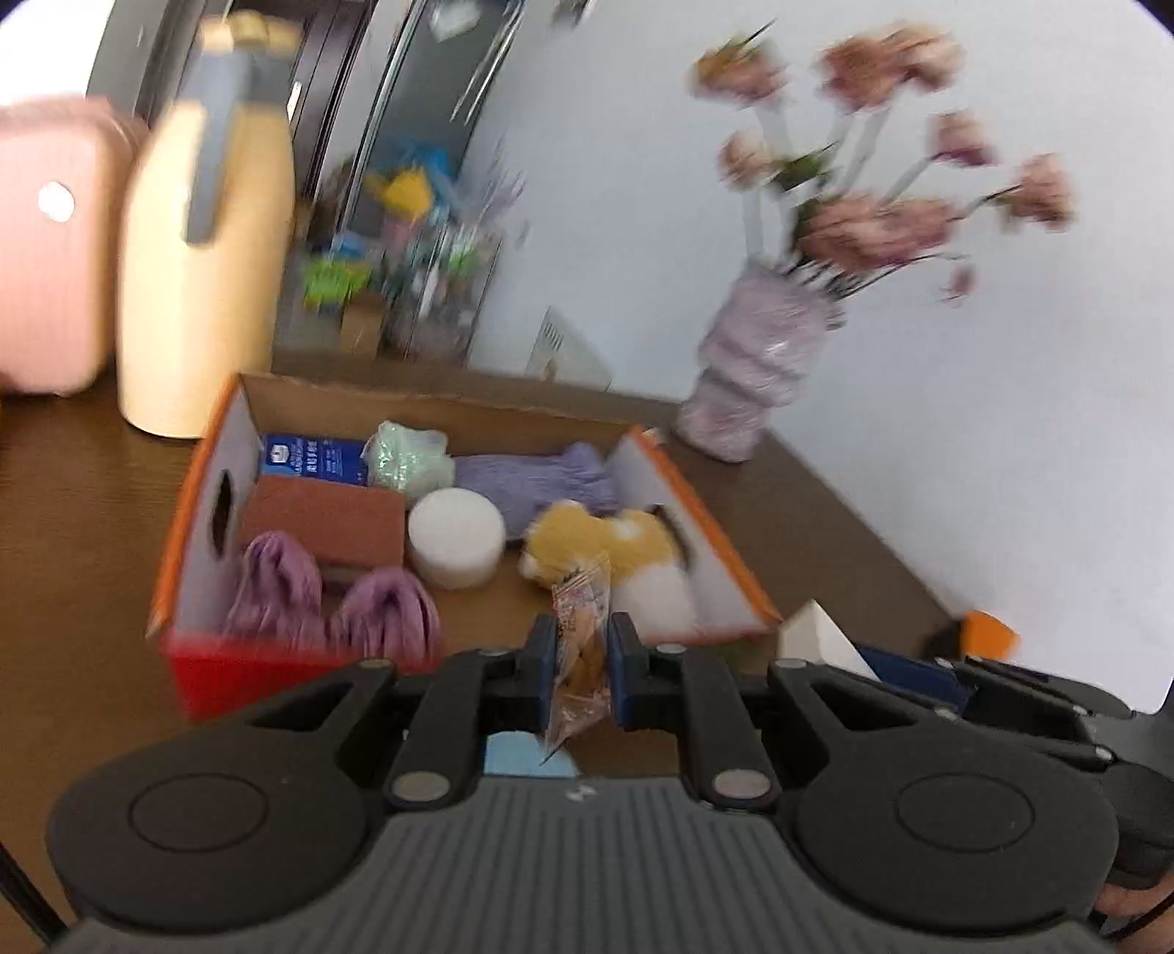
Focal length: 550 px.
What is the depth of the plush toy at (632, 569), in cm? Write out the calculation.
Physical span ≈ 11.6 cm
Endpoints: (538, 518), (694, 604)
Span in the image = √((694 − 538)² + (604 − 518)²) = 178 px
Distance = focal length × physical span ÷ span in the image = 550 × 11.6 ÷ 178 = 35.8 cm
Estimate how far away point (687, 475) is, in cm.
60.2
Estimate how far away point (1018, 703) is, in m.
0.15
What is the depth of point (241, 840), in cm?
4.1
